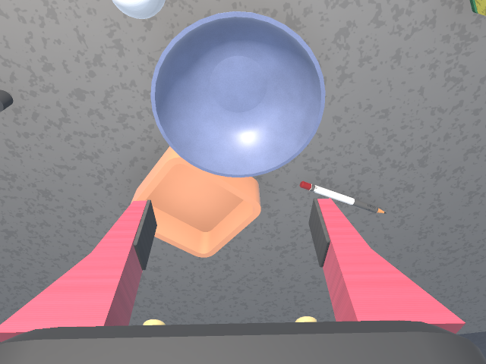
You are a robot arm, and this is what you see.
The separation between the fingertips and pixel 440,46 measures 9.9 inches.
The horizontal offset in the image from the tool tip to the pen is 4.7 inches to the right.
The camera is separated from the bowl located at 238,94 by 11.0 inches.
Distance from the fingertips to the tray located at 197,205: 9.5 inches.
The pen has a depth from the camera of 13.8 inches.
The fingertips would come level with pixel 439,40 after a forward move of 7.1 inches.
